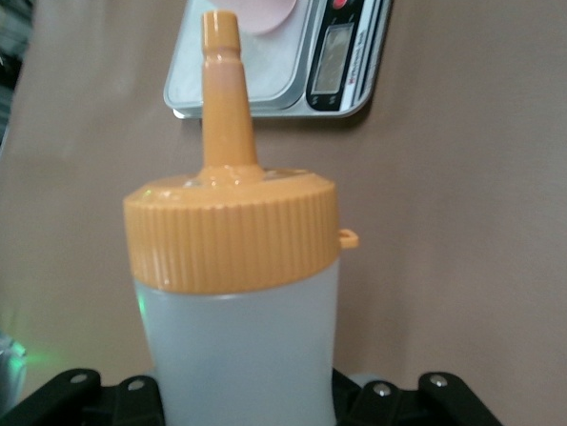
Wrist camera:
* **closest between pixel (444, 213) and the orange nozzle cap seen at (232, 225):** The orange nozzle cap seen at (232, 225)
* **pixel (241, 223) depth estimate:** 3 inches
* **the orange nozzle cap seen at (232, 225) to pixel (359, 290) straight line:** 8 inches
* **camera depth of pixel (398, 319):** 9 inches
* **proximity winner pixel (50, 332) vs pixel (359, 290):** Pixel (359, 290)
* **distance to pixel (329, 93) minus distance to pixel (535, 126):** 2 inches
